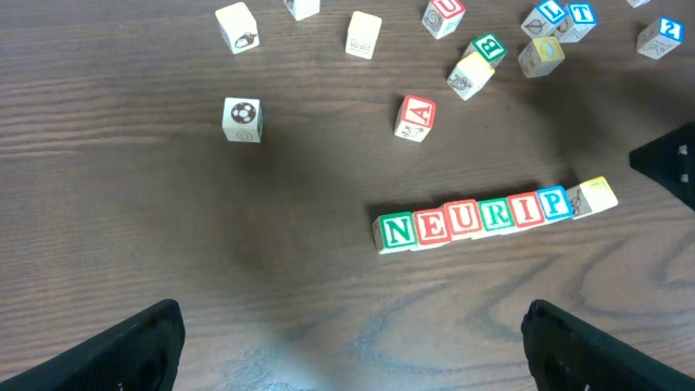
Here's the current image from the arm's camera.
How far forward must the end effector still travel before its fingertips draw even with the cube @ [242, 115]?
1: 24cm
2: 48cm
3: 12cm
1

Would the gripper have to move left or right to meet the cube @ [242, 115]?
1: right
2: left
2

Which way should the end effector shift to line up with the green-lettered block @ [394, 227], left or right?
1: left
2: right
2

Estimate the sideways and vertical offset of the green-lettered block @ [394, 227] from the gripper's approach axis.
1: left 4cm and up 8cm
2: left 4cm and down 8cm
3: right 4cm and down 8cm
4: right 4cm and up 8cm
3

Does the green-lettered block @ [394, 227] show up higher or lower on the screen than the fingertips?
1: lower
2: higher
2

